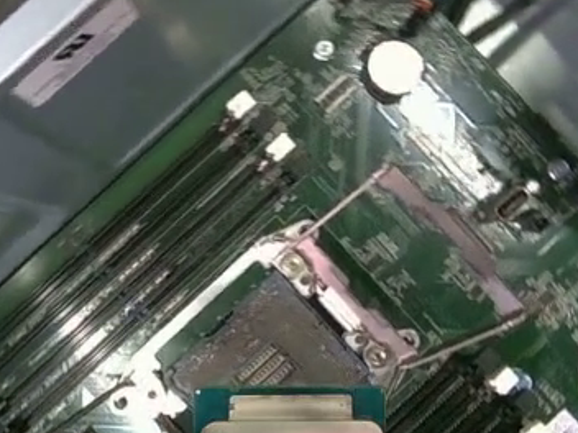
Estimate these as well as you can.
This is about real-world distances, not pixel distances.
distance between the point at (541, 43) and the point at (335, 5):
0.088 m.
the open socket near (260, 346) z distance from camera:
0.241 m.
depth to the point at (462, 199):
0.253 m.
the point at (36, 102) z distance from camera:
0.140 m.
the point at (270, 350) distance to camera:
0.241 m.
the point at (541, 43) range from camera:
0.272 m.
